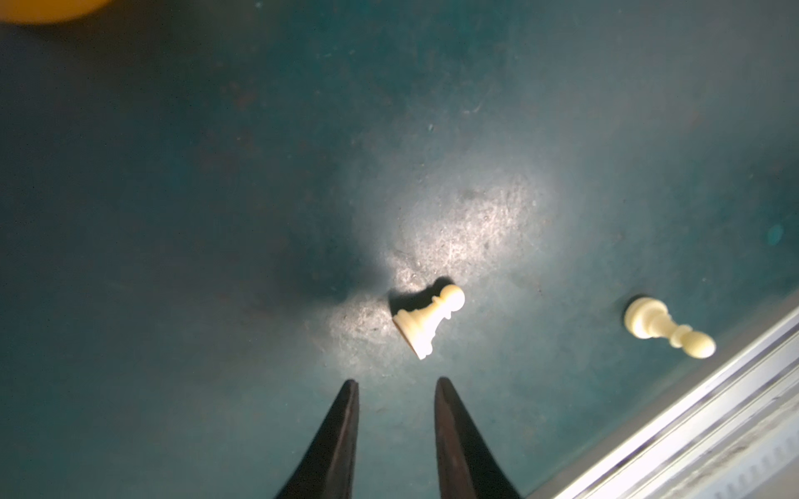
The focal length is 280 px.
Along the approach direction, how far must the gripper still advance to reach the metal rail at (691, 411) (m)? Close to 0.053 m.
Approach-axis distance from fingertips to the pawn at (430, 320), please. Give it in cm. Approximately 3.3 cm.
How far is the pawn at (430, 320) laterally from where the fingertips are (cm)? Maybe 1.5 cm to the right.
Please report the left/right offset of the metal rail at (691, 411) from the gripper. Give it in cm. Around 19.2 cm to the right.
